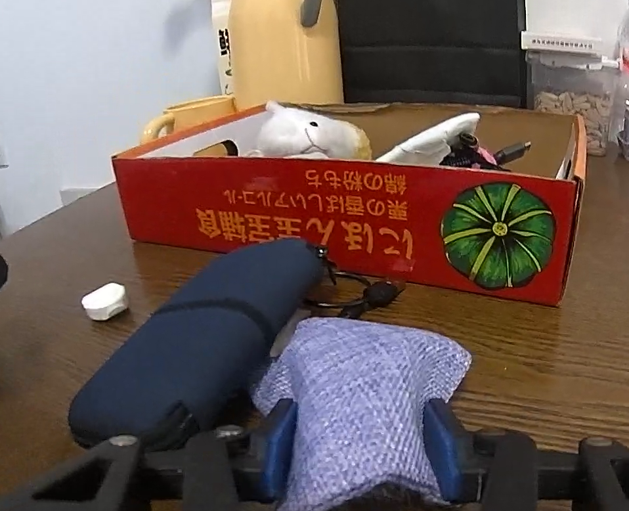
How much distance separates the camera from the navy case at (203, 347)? 7.0 inches
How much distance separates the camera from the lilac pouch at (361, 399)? 4.9 inches
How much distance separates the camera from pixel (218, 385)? 6.6 inches
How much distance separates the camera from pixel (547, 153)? 15.8 inches
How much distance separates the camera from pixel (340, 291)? 10.7 inches
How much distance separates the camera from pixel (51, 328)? 10.7 inches
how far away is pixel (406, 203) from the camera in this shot 9.8 inches
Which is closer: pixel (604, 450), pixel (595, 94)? Pixel (604, 450)
